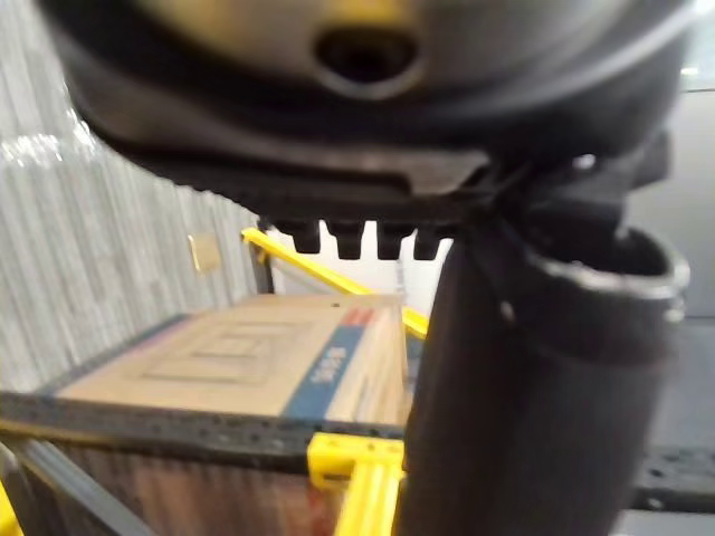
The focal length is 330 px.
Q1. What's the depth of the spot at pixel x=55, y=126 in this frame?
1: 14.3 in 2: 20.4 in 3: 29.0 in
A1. 3

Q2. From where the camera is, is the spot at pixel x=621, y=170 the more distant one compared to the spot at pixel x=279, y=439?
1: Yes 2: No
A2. 2

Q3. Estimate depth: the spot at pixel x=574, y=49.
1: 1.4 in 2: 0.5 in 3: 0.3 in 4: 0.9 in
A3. 1

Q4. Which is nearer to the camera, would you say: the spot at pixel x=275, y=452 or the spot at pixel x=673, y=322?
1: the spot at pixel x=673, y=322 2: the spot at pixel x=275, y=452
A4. 1

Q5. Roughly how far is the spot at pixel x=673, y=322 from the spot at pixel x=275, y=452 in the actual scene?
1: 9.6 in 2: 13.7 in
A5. 2

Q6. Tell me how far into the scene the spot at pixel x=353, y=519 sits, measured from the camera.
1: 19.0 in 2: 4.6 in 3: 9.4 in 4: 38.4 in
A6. 3

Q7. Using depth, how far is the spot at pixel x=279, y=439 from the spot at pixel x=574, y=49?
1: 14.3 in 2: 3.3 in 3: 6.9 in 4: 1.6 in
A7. 1

